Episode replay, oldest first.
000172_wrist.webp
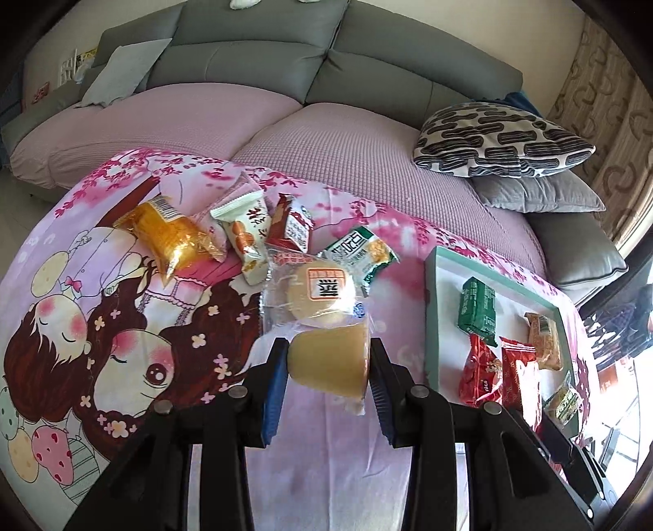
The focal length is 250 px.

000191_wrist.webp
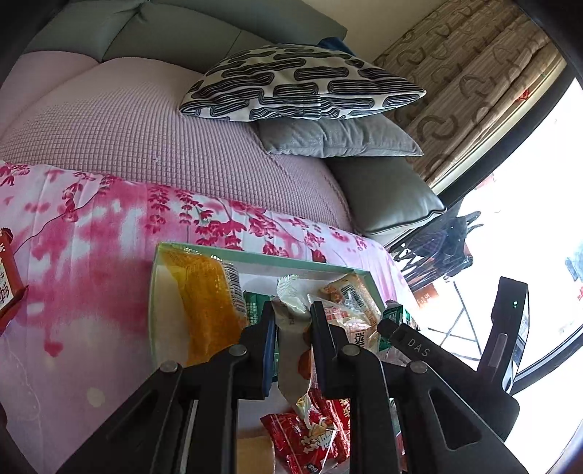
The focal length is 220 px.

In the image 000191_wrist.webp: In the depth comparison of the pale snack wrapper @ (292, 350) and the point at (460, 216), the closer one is the pale snack wrapper @ (292, 350).
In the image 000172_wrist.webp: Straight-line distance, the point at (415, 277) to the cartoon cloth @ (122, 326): 315 mm.
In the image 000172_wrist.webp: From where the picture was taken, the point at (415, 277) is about 283 mm away.
